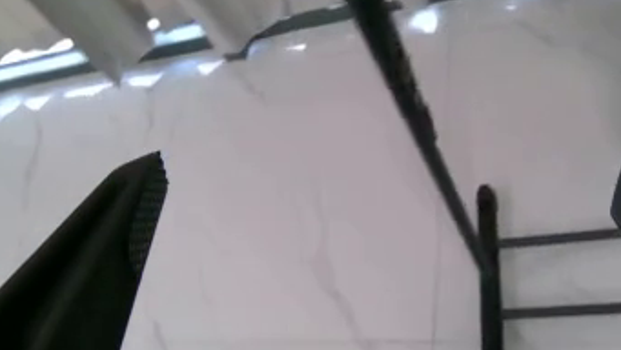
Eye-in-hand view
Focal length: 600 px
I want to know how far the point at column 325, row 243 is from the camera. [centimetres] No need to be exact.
130

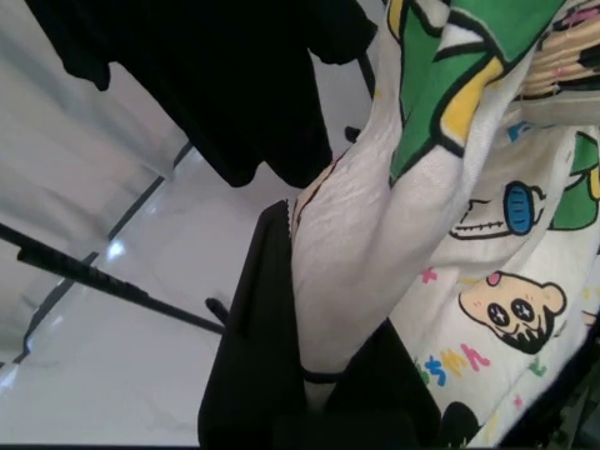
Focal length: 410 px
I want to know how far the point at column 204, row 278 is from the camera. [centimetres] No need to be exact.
136

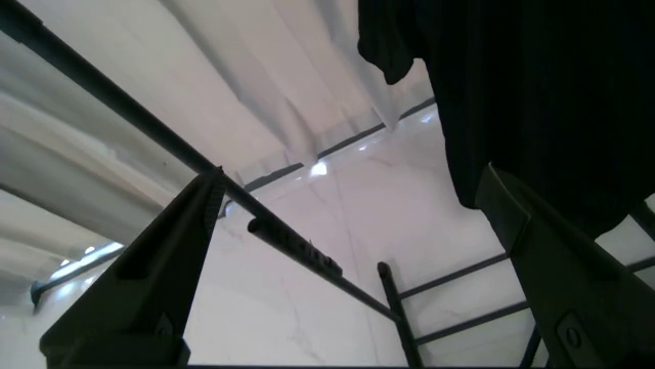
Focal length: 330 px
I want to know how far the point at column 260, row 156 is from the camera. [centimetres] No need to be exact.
152

